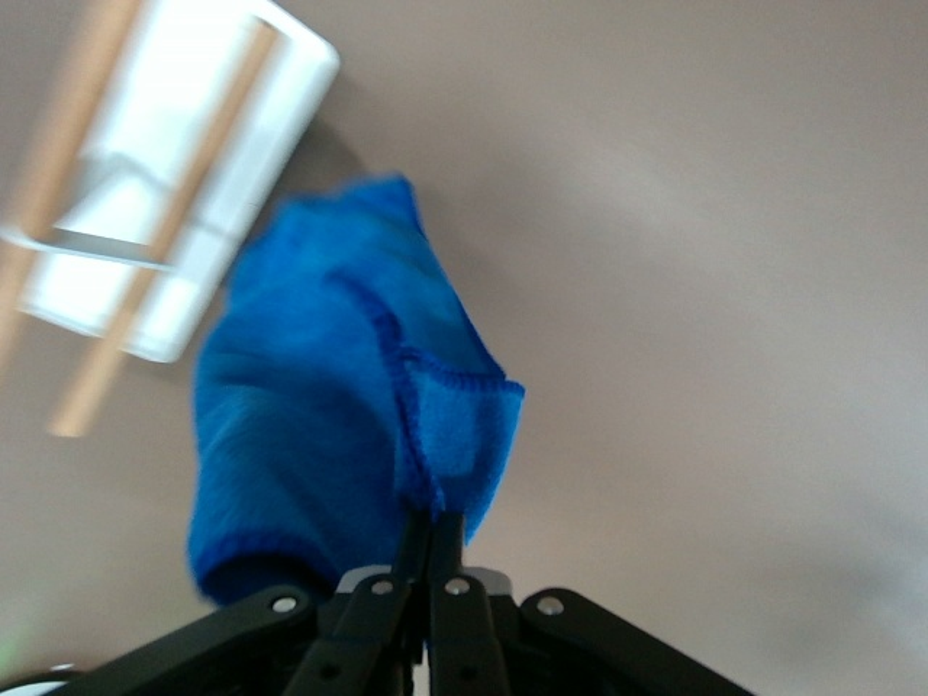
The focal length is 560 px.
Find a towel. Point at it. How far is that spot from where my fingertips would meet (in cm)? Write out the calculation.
Where the fingertips would meet: pixel (433, 566), depth ≈ 16.4 cm
Towel: pixel (355, 405), depth ≈ 17.8 cm
Forward = object depth − fingertip depth = 17.8 − 16.4 = 1.4 cm
Right of the fingertips ≈ -2.5 cm
Down from the fingertips ≈ -4.6 cm
Straight-line distance = √(forward² + right² + down²) = √(1.4² + (-2.5)² + (-4.6)²) = 5.4 cm
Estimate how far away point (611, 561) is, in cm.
62.8
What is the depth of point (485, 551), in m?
0.57
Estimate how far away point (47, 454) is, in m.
0.42
